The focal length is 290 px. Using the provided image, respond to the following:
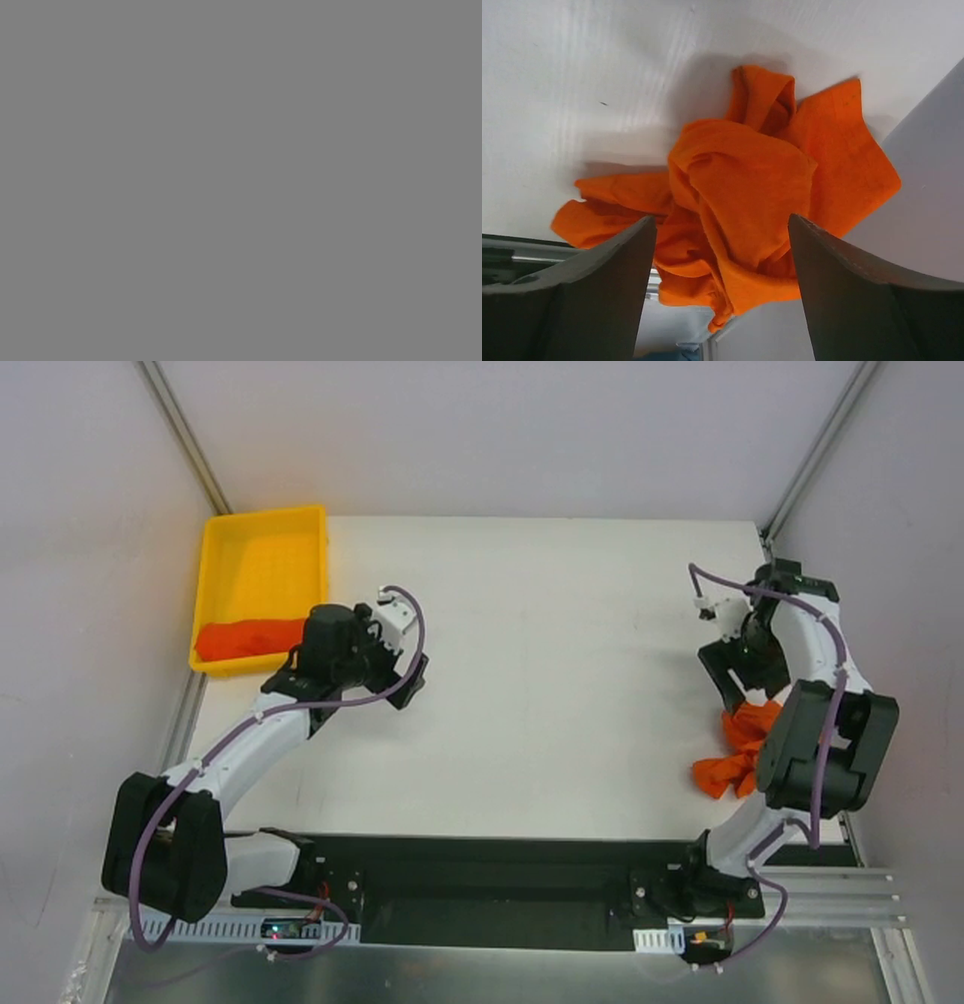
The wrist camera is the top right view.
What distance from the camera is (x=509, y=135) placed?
20.1cm

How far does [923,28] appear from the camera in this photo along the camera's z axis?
0.18 meters

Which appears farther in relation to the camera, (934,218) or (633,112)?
(934,218)

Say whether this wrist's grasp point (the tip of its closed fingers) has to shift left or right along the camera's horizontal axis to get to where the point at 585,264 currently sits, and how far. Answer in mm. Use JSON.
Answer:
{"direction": "left", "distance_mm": 38}

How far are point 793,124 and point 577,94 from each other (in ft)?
0.47

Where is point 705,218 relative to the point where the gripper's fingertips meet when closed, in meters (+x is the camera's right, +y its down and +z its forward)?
(-0.009, 0.002, 0.023)

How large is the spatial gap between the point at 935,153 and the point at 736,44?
19.8cm

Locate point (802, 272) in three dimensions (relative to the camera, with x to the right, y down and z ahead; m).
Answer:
(0.033, 0.036, 0.122)

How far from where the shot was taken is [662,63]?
0.18 meters

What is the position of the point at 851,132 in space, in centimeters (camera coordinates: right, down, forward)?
(9.7, -3.9, 22.3)

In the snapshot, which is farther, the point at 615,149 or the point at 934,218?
the point at 934,218

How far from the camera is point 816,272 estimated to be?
0.10 meters

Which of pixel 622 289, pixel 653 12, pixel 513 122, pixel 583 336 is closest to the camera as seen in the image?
pixel 583 336

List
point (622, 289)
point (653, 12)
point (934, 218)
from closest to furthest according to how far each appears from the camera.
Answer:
1. point (622, 289)
2. point (653, 12)
3. point (934, 218)

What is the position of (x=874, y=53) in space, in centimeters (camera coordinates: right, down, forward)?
(9.7, -8.5, 18.8)

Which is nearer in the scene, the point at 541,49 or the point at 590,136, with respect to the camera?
the point at 541,49

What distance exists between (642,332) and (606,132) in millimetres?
466

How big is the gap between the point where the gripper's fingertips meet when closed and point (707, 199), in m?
0.02

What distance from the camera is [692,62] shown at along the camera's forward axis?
0.18 m

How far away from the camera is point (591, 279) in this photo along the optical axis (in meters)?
0.08

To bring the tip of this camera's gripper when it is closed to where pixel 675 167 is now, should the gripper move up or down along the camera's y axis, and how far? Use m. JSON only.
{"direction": "up", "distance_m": 0.028}

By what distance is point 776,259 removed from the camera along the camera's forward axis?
0.19 metres

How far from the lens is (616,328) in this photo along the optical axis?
0.09m

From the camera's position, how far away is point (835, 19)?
0.17 metres

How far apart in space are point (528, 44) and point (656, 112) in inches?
3.12

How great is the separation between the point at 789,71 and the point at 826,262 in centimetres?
13.9

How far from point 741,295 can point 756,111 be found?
0.382 ft
